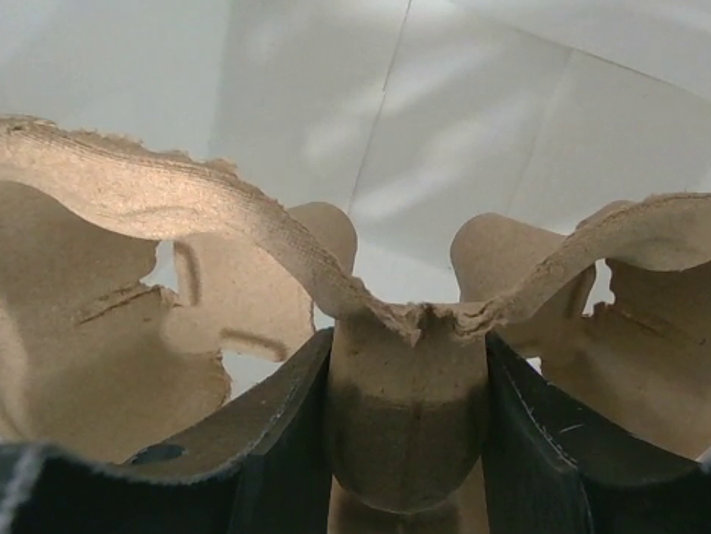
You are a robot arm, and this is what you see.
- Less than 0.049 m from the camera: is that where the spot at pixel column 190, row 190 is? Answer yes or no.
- no
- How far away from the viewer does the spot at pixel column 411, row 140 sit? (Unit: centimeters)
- It's 26.1 cm away.
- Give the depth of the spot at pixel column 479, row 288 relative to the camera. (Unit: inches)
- Roughly 5.0 in.
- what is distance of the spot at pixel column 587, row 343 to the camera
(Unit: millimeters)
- It's roughly 162 mm from the lens.
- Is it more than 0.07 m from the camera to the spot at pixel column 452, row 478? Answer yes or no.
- yes
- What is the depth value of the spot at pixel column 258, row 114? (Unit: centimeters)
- Estimated at 27.2 cm.
